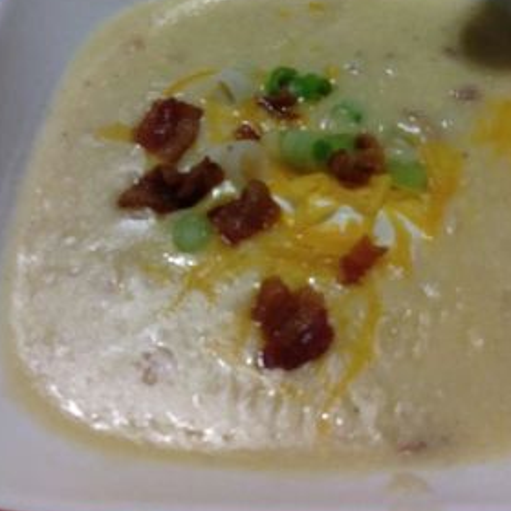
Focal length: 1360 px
Input: Give me the range from the camera to the bacon bit at (173, 187). [centimeters] Leave out the unit.
Output: 33.6
Input: Which is the far one, the creamy potato soup at (315, 229) or point (475, 4)?
Output: point (475, 4)
Input: Measure the straight-line distance from point (206, 328) to the bacon bit at (173, 187). [centimeters] Leave out the unit.
Output: 3.9
Input: How far does the camera sit from point (206, 328) (centimeters)? Leave out the unit.
Output: 31.5
